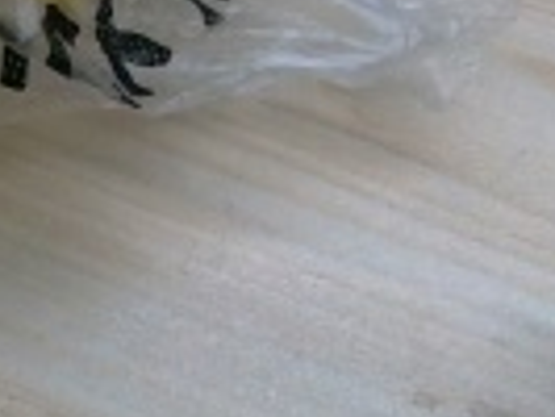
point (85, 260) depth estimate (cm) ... 10.8
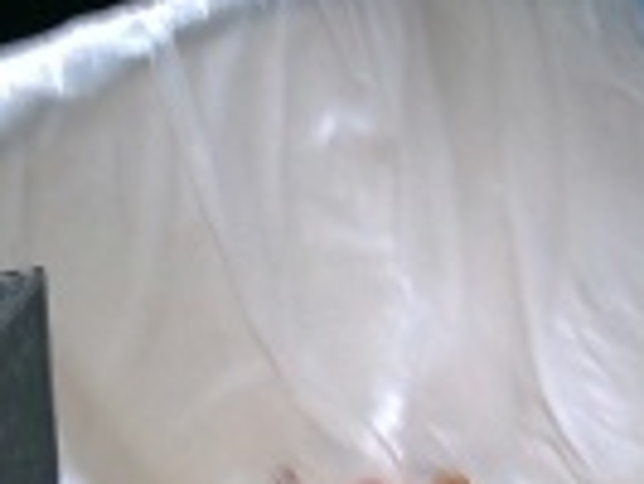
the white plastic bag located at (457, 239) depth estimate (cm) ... 33.0
